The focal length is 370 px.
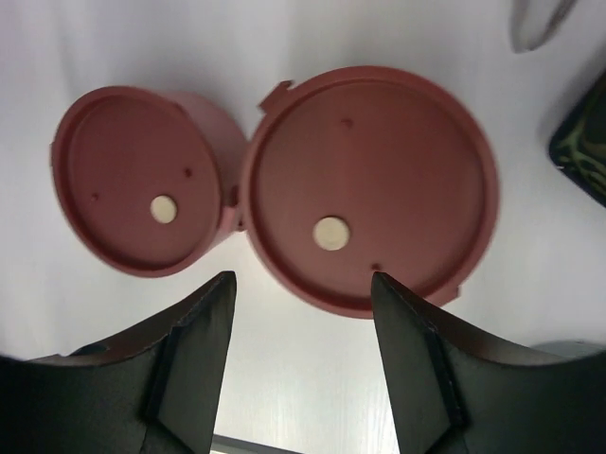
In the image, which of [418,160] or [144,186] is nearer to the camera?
[418,160]

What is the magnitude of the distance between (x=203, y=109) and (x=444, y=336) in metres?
0.257

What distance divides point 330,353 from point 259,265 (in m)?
0.111

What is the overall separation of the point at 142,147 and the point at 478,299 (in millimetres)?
294

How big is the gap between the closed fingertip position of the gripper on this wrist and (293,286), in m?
0.087

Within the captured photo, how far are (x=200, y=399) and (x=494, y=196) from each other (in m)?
0.168

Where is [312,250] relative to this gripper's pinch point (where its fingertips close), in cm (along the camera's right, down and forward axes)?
(0.6, -0.7, 8.3)

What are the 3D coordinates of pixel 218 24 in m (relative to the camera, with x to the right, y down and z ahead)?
(-0.070, -0.164, 0.291)

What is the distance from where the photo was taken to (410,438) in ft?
0.311

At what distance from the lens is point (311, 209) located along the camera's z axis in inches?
8.88

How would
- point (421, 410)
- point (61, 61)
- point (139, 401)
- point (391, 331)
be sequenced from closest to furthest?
point (139, 401) → point (421, 410) → point (391, 331) → point (61, 61)

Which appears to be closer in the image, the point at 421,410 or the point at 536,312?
the point at 421,410

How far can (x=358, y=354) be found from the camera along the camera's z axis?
0.355 metres

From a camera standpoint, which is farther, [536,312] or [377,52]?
[536,312]

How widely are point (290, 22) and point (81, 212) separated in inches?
8.85

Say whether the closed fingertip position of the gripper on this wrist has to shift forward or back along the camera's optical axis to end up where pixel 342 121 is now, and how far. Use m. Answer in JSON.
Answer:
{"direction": "forward", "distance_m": 0.056}

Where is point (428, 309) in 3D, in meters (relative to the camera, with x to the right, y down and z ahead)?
(0.033, 0.021, 0.100)

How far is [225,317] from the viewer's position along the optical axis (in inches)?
5.06

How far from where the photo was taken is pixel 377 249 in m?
0.223

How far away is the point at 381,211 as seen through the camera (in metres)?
0.216

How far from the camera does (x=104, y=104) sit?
26.7 cm

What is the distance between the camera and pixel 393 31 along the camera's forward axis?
0.866 feet

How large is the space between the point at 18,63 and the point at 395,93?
14.27 inches

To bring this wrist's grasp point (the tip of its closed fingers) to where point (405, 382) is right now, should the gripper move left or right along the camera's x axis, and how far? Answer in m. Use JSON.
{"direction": "right", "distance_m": 0.028}

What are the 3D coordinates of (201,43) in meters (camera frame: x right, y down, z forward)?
(-0.086, -0.153, 0.298)

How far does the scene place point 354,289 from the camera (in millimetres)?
234

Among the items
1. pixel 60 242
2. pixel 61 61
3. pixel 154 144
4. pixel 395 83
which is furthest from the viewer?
pixel 60 242
